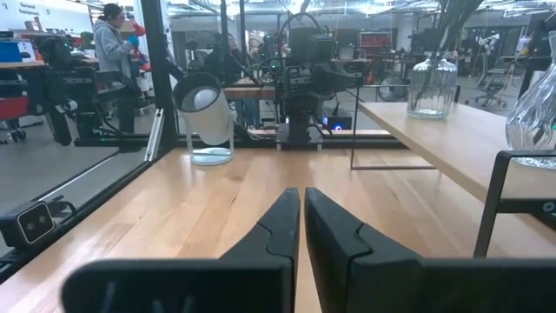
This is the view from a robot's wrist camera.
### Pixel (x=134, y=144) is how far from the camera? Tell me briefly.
From the viewpoint of this photo, pixel (x=134, y=144) is 0.78 m away.

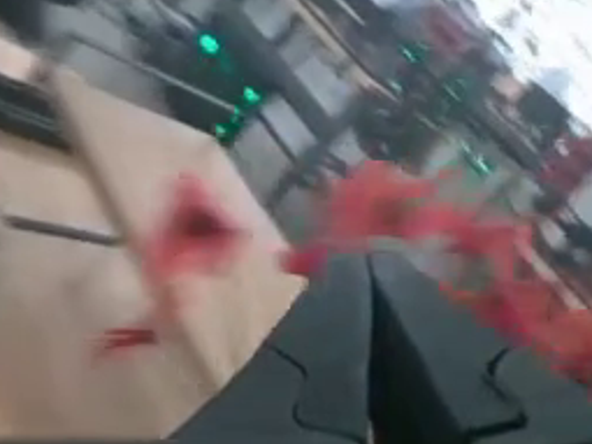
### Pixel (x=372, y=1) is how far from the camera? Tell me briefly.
From the viewpoint of this photo, pixel (x=372, y=1) is 3.58 m away.

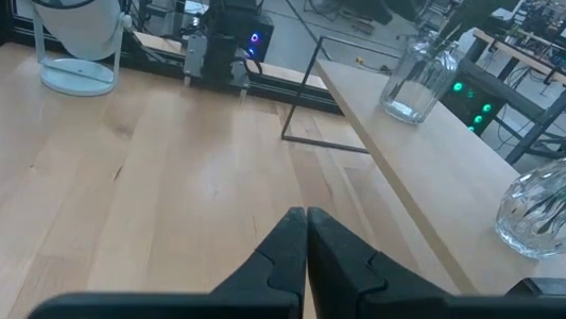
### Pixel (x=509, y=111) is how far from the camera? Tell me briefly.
From the viewpoint of this photo, pixel (x=509, y=111) is 3.10 m away.

